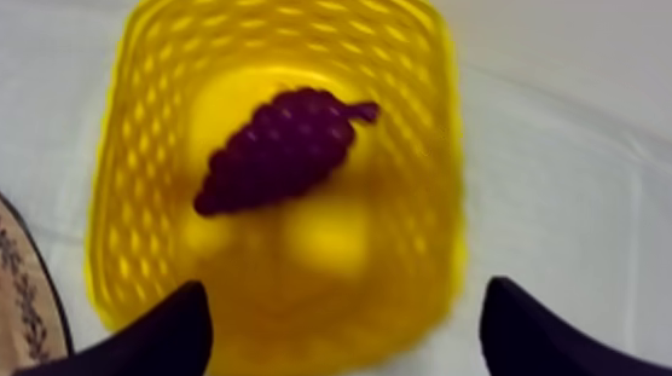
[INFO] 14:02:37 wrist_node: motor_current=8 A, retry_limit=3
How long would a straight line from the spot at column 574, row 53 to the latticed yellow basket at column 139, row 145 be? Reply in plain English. It comes to 30.8 centimetres.
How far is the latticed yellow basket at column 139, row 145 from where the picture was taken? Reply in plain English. That's 24.1 centimetres.
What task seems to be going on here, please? Possibly picking or placing toy grapes.
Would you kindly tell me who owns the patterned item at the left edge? I'm sorry, but I can't tell who owns it from a photo.
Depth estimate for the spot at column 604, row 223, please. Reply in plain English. About 33.9 centimetres.
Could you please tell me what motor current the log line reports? The log line reports a motor current of 8 A.
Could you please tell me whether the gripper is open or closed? It appears to be open.
